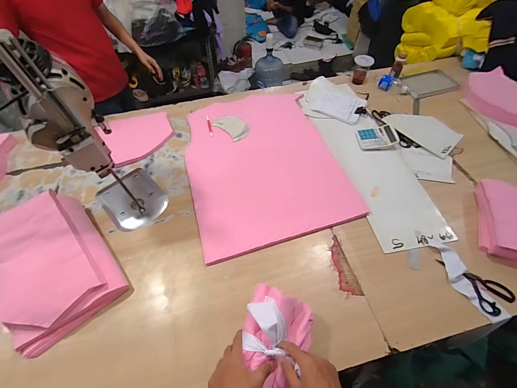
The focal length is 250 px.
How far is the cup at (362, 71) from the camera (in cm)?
130.4
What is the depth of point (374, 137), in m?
1.033
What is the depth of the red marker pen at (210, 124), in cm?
112.1
